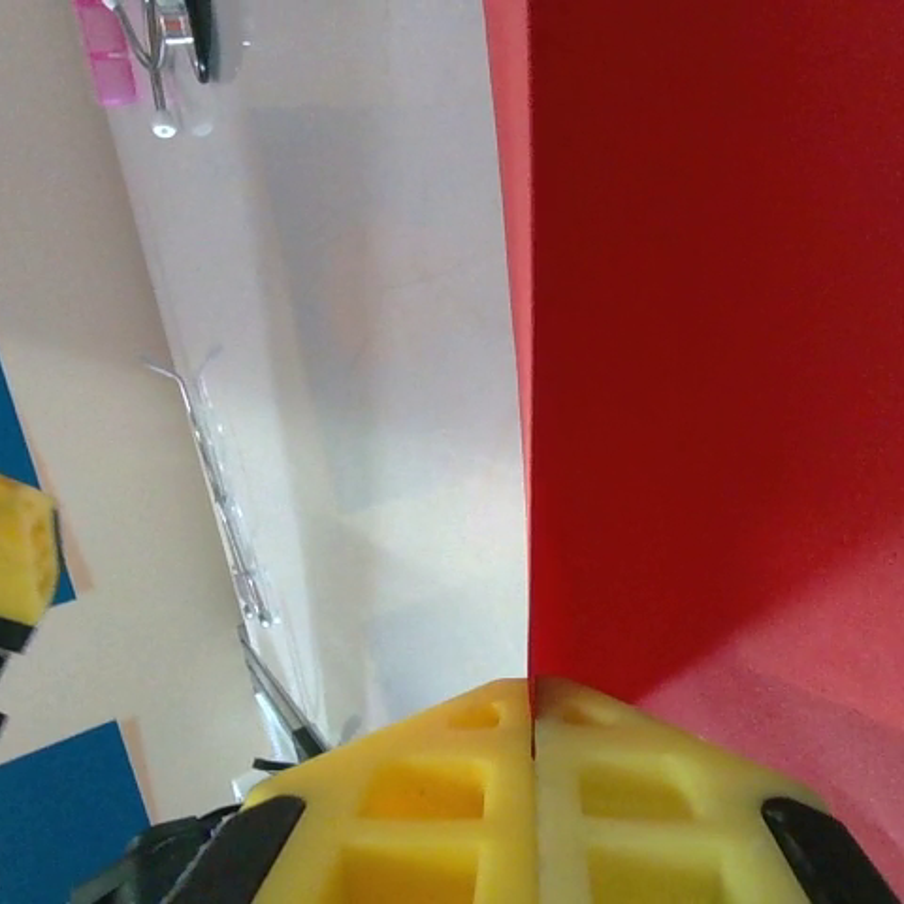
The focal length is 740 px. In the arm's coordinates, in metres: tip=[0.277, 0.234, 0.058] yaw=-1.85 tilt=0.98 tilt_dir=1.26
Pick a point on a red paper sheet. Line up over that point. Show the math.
Red paper sheet: at (773, 198)
Spot straight below the gripper: (763, 602)
Error right in the picture ≈ -0.009 m
Error up in the picture ≈ 0.060 m
Picture right, in the arm's axes = (cos(yaw), sin(yaw)) = (cos(-1.85), sin(-1.85)) = (-0.276, -0.961)
Picture up, in the arm's axes = (-sin(yaw), cos(yaw)) = (0.961, -0.276)
Move = error right · picture right + error up · picture up = -0.009 · (-0.276, -0.961) + 0.060 · (0.961, -0.276) = (0.060, -0.008) m
Goal = tip + move = (0.277, 0.234) + (0.060, -0.008) = (0.337, 0.226) m
Length of the move = √(0.060² + (-0.008)²) = 0.061 m
Lined up to begin with (within 0.02 m)? 0.061 ≥ 0.02, so no
